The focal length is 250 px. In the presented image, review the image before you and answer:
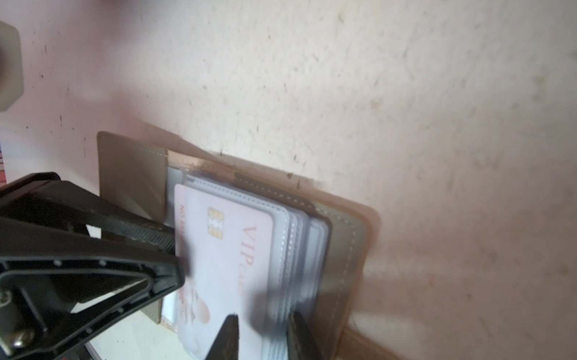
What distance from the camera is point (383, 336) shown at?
86 mm

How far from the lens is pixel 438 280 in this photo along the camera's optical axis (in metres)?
0.08

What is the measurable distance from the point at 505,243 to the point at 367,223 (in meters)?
0.03

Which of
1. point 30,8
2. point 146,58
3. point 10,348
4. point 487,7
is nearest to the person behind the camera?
point 487,7

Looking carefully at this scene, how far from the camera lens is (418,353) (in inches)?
3.19

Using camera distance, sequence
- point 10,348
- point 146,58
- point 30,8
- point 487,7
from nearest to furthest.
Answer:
1. point 487,7
2. point 10,348
3. point 146,58
4. point 30,8

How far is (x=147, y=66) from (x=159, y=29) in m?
0.02

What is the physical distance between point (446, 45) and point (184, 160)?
109 millimetres

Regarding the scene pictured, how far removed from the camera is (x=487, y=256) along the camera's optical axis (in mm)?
69

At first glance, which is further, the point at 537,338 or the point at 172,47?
the point at 172,47

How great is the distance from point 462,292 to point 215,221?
85 millimetres

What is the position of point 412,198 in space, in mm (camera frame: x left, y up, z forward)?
(-36, -5, 76)

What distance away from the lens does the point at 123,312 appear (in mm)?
105

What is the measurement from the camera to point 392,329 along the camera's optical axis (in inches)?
3.31

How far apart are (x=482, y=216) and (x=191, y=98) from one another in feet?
0.38

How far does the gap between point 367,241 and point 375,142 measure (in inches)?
1.21

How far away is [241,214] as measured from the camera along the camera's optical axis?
0.09 meters

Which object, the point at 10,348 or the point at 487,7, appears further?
the point at 10,348

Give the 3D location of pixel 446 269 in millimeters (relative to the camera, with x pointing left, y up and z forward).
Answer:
(-45, -24, 74)

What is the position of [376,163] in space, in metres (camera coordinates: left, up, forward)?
(-0.027, 0.005, 0.079)

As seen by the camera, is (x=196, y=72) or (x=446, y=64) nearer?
(x=446, y=64)

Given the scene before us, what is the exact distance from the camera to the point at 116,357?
0.718ft

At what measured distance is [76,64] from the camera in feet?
0.59
